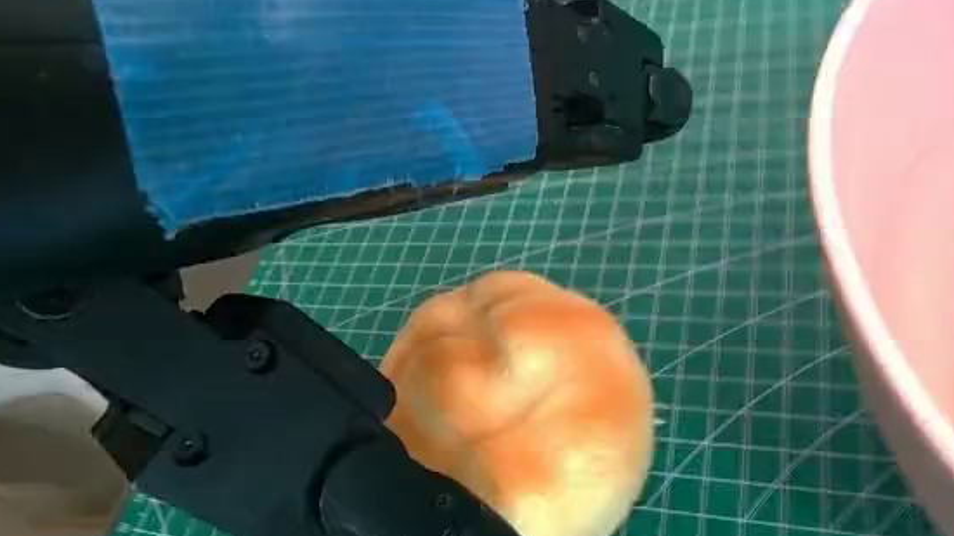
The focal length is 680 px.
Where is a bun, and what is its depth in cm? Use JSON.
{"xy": [522, 384], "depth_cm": 15.4}
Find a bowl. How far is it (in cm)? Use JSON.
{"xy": [949, 120], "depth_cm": 15.1}
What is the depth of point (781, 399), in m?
0.184
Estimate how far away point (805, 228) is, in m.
0.214
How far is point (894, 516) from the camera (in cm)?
16.0
